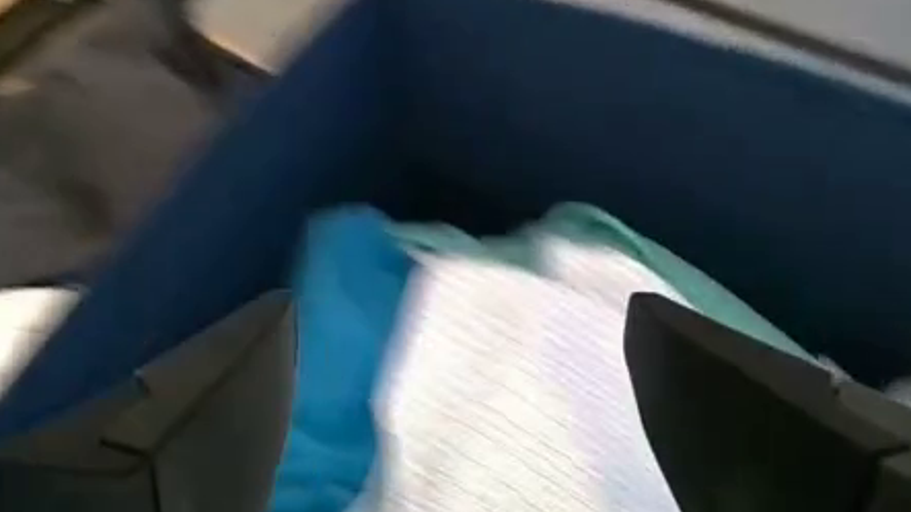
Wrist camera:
Prompt: From the tips of the fingers, how far forward along the approach axis is the spot seen at column 511, row 395? Measure in centimeters. Roughly is fine. Reply in plain English.
Response: 11 cm from the fingertips.

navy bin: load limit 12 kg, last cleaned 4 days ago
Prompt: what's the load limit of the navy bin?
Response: The navy bin's load limit is 12 kg.

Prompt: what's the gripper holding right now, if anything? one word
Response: Nothing

Prompt: How far must the end effector travel sideways and vertically to aim directly at the spot seen at column 511, row 395? Measure in centimeters. Roughly is fine. Reply in plain English.
Response: 3 cm to the right and 10 cm down in the end effector's frame.

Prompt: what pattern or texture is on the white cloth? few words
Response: Fine diagonal lines or ribbing

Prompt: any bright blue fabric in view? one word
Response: Yes

